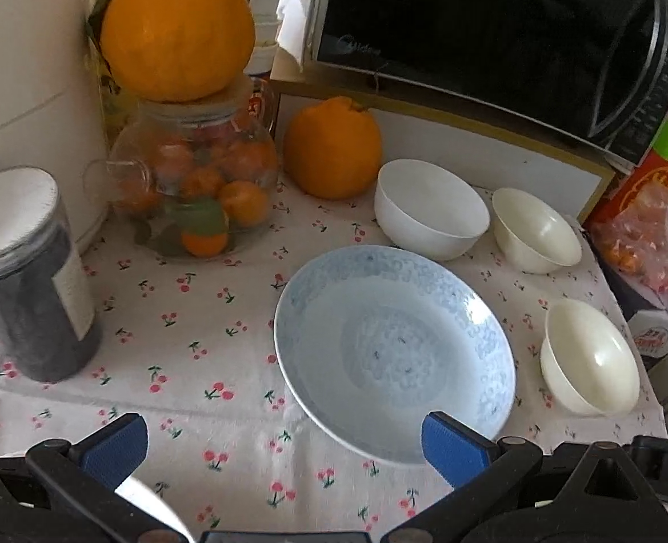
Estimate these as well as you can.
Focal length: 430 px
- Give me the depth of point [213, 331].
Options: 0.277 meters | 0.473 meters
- 0.277 meters
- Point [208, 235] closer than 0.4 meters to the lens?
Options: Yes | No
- Yes
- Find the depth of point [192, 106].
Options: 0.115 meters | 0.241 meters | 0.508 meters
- 0.241 meters
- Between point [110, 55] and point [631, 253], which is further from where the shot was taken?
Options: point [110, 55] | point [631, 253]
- point [631, 253]
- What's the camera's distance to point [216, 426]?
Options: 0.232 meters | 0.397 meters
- 0.232 meters
